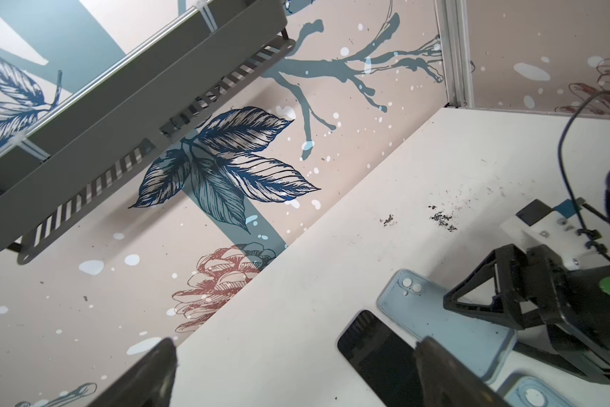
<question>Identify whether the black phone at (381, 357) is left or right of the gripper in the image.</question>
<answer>Right</answer>
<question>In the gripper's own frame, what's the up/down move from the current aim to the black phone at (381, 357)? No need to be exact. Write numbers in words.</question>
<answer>Twenty-two centimetres down</answer>
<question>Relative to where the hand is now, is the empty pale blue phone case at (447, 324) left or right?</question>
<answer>Right</answer>
